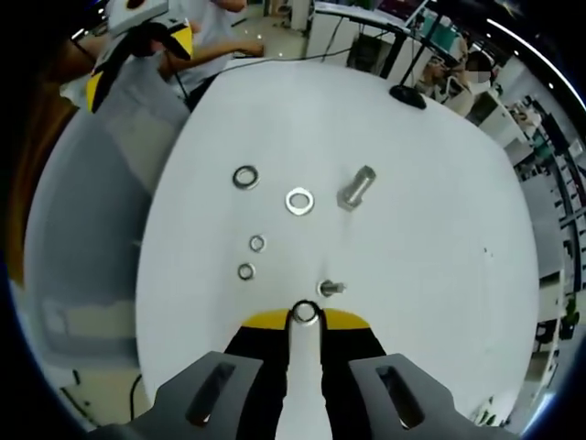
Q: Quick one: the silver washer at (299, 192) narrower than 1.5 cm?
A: No
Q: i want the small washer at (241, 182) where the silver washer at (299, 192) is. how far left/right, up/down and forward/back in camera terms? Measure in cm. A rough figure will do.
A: Right by 7 cm; down by 1 cm; forward by 0 cm
